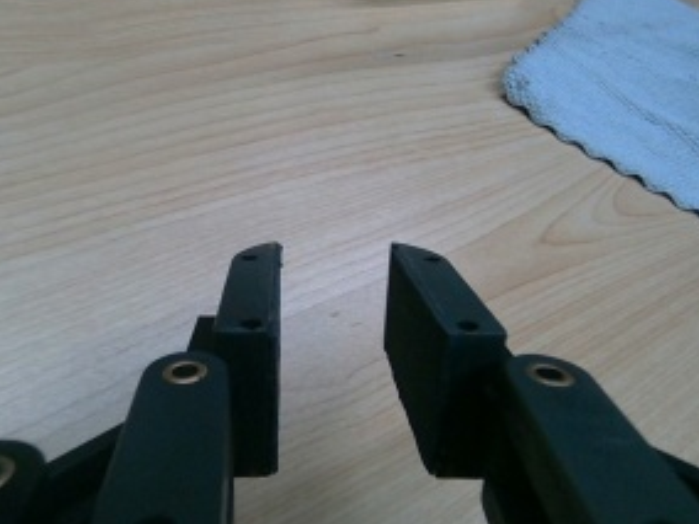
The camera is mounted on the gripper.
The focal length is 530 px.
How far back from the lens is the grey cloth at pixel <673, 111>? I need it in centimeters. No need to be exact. roughly 29 cm
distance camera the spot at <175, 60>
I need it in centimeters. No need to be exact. roughly 19 cm
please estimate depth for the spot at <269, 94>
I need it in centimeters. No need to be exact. roughly 20 cm
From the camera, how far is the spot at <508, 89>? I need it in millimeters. roughly 250 mm
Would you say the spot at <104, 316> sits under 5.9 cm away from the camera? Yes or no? no
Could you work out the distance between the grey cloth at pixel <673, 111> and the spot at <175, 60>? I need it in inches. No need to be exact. roughly 10 in
